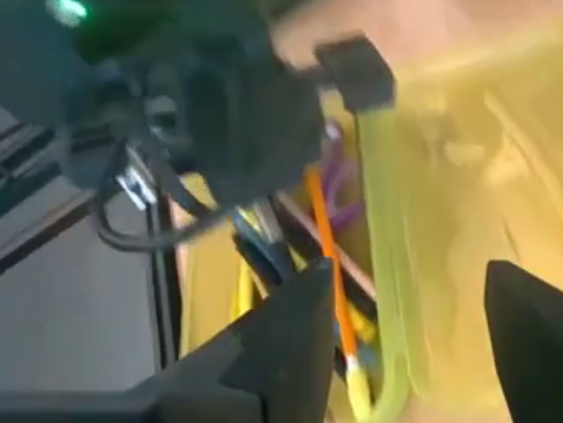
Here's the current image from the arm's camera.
Let me know the depth of the point at (376,137). [m] Answer: 0.335 meters
The point at (385,122) is how far from the camera, in m? Answer: 0.346 meters
Need depth of the point at (223,270) from the camera. [m] Answer: 0.388 meters
What's the camera's distance to the point at (562,239), in m? Answer: 0.264 meters
